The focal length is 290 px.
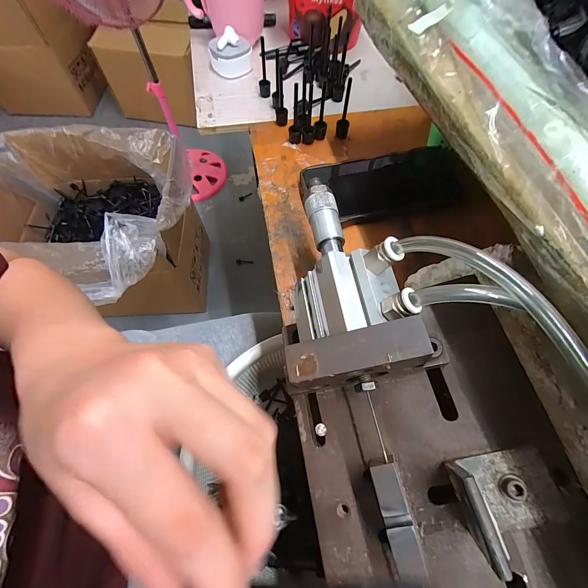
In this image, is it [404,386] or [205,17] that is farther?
[205,17]

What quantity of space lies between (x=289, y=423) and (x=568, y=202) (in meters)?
0.43

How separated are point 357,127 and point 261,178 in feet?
0.47

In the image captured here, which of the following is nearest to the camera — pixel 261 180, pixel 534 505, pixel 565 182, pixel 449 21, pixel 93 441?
pixel 93 441

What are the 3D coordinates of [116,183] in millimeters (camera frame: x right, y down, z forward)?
(-521, -324, 854)

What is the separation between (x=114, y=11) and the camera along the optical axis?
72.5 centimetres

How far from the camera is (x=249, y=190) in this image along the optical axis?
4.083 ft

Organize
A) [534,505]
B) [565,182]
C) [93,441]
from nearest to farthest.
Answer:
[93,441] < [565,182] < [534,505]

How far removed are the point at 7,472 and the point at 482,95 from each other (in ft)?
1.20

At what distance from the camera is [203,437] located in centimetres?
9.3

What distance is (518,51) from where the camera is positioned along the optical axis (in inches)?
6.92

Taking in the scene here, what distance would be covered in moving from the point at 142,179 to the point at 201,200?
0.35 meters

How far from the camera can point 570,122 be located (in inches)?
5.35

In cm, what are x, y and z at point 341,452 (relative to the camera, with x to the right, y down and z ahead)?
(3.1, 10.3, 18.9)

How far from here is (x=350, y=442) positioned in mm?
190

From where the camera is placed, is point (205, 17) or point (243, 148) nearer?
point (205, 17)

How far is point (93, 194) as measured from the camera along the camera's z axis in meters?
0.90

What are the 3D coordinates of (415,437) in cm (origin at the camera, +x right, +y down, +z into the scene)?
(7.6, 8.9, 18.1)

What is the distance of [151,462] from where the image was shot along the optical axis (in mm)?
89

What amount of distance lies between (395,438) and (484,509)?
6.3cm

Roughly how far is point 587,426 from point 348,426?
13.9 centimetres

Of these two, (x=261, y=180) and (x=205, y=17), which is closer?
(x=261, y=180)

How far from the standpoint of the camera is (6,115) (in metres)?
1.48
